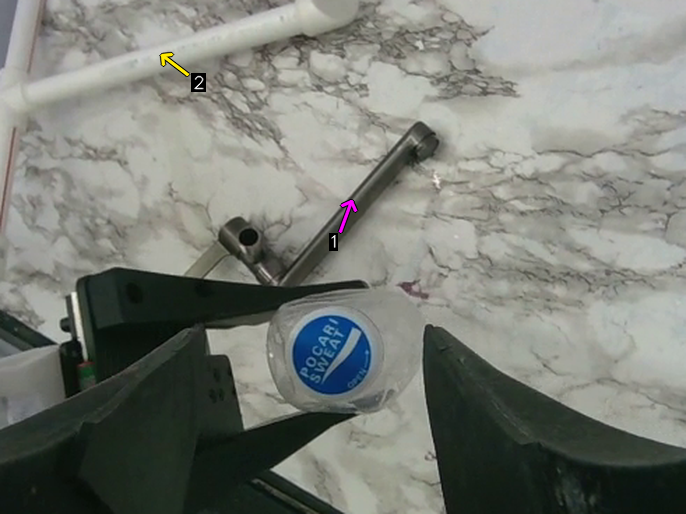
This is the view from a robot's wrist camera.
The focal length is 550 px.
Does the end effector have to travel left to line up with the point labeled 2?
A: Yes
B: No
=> A: Yes
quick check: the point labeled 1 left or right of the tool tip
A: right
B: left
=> A: right
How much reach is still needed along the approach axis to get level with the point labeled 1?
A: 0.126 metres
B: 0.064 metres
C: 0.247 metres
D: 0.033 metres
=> C: 0.247 metres
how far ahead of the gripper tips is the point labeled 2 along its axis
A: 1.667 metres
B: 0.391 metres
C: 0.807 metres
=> B: 0.391 metres
